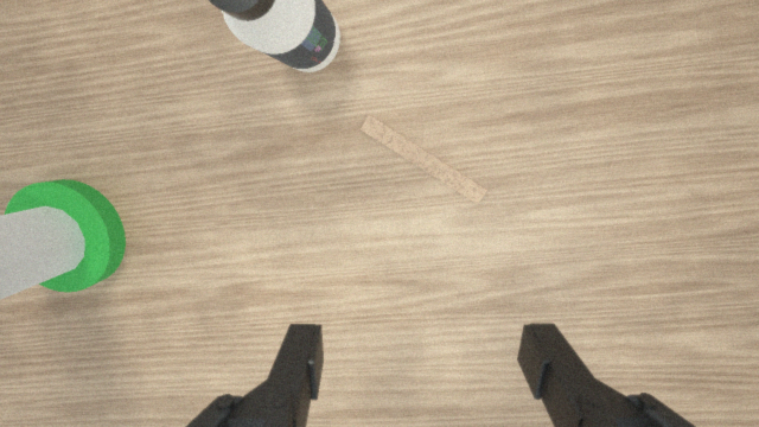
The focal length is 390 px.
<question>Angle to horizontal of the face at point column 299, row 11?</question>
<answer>approximately 66°</answer>
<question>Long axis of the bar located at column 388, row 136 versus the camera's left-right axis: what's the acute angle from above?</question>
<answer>approximately 32°</answer>
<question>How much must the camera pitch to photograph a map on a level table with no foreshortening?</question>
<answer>approximately 13°</answer>
